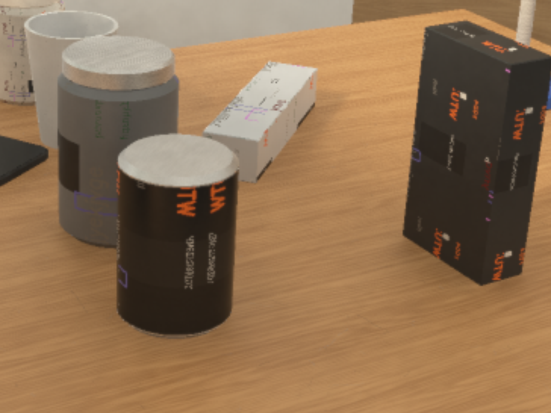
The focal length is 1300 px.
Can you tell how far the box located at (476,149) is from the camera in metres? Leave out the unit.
0.865

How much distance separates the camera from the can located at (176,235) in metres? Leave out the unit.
0.769

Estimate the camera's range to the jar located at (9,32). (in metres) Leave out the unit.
1.110

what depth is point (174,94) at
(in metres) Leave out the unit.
0.884

